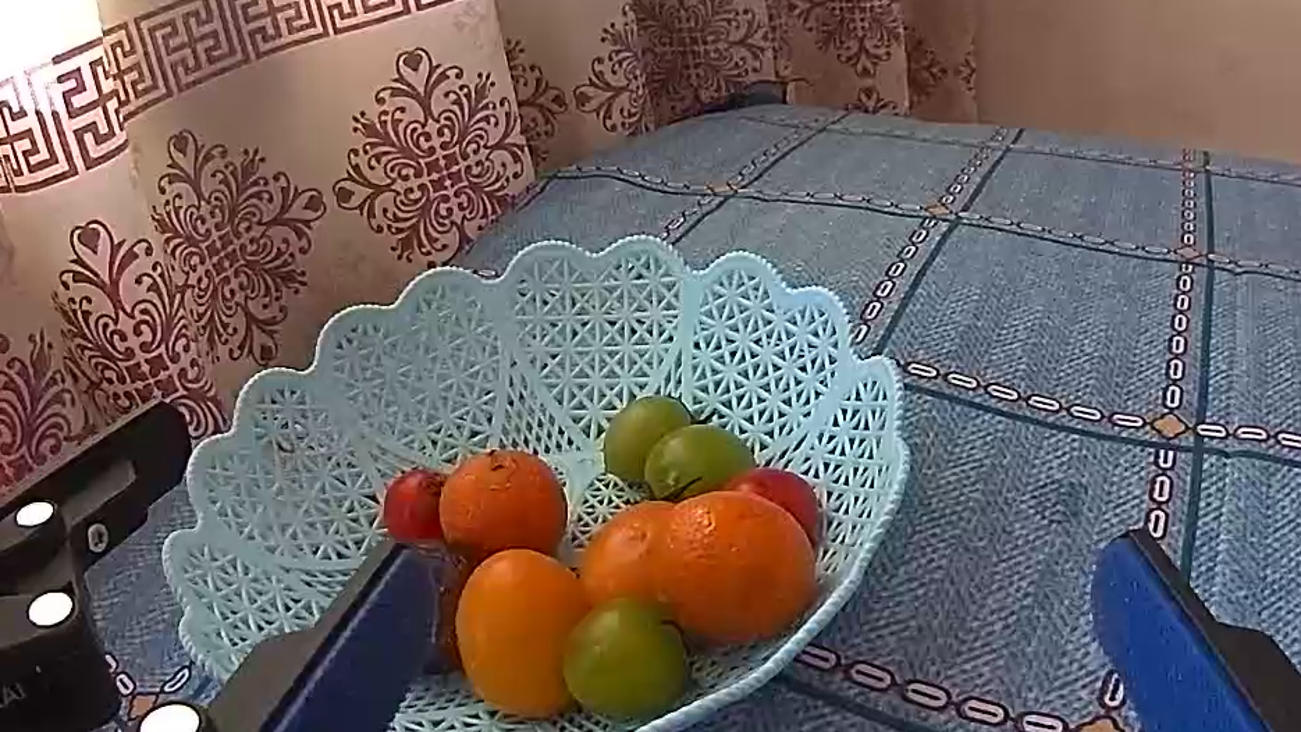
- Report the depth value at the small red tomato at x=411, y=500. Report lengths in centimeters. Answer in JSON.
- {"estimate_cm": 25.0}
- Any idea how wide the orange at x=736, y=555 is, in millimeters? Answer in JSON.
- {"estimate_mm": 34}
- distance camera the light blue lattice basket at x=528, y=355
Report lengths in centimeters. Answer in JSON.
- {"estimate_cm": 31.3}
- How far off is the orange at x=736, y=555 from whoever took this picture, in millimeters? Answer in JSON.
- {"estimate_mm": 185}
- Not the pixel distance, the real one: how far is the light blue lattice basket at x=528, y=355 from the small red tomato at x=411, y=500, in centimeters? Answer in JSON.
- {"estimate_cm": 7.9}
